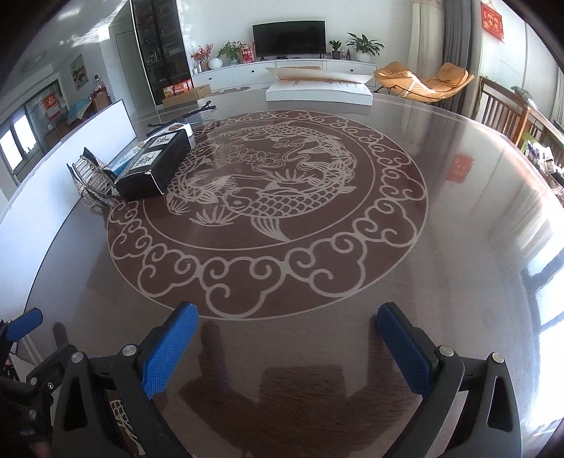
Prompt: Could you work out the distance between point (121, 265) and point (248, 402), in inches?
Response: 5.9 inches

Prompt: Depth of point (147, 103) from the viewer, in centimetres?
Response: 300.1 centimetres

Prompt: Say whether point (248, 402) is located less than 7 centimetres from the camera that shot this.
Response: No

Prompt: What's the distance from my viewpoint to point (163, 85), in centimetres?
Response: 225.8 centimetres

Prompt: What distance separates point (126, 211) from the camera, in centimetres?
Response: 19.0 centimetres

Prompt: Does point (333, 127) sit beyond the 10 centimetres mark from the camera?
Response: Yes

